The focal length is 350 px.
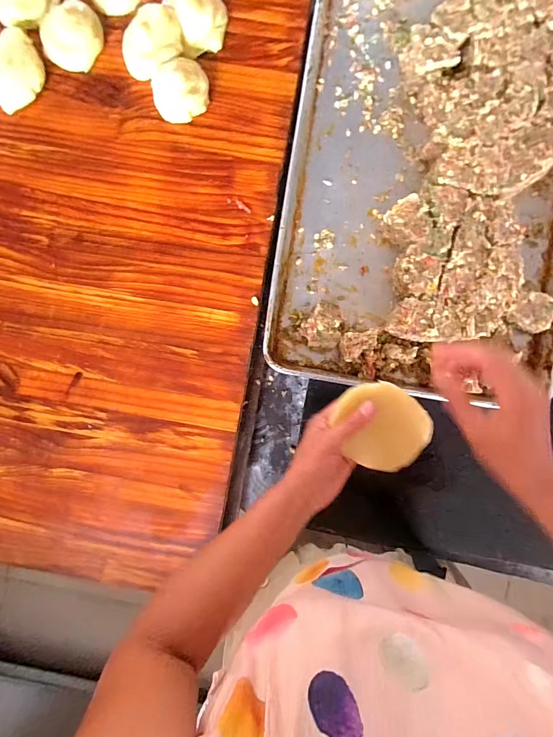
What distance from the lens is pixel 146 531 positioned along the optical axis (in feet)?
1.708

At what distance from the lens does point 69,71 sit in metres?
0.502

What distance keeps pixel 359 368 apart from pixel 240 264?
22.6 cm

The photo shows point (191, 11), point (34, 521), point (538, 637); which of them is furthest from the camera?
point (34, 521)

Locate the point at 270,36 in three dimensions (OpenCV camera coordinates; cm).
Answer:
(-0.9, -45.7, 48.7)

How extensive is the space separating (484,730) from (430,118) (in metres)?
0.661

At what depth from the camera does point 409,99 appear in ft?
1.708

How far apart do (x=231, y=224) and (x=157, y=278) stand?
130mm

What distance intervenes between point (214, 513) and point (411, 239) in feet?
1.537

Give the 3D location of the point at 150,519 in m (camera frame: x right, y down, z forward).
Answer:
(-0.185, 0.222, 0.521)

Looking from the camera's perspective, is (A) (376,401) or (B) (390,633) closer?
(B) (390,633)

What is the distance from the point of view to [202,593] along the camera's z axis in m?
0.331

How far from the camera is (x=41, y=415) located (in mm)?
511

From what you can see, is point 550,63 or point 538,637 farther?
point 550,63

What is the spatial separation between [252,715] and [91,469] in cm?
40.4

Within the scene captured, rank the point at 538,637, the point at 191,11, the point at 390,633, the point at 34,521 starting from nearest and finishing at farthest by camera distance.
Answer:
the point at 390,633 < the point at 538,637 < the point at 191,11 < the point at 34,521

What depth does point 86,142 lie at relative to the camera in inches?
20.11

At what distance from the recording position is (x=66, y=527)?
54.4 cm

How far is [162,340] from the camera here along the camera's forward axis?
1.663 ft

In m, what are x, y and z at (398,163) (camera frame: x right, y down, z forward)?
(0.181, -0.304, 0.525)

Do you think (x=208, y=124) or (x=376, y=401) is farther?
(x=208, y=124)

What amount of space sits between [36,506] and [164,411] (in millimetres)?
250

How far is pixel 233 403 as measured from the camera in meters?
0.501
